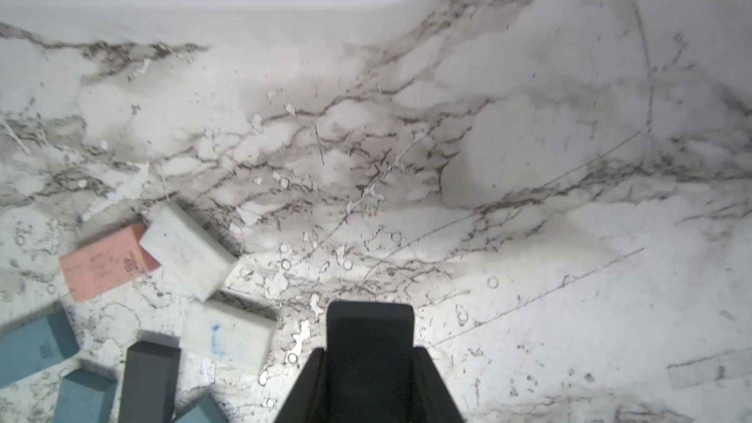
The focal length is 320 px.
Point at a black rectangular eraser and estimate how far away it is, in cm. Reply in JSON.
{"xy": [151, 361], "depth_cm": 16.6}
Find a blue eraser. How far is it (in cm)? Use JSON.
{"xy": [38, 345], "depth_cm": 17.0}
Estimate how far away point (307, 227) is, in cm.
17.0
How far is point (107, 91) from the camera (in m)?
0.174
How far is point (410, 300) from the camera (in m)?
0.167
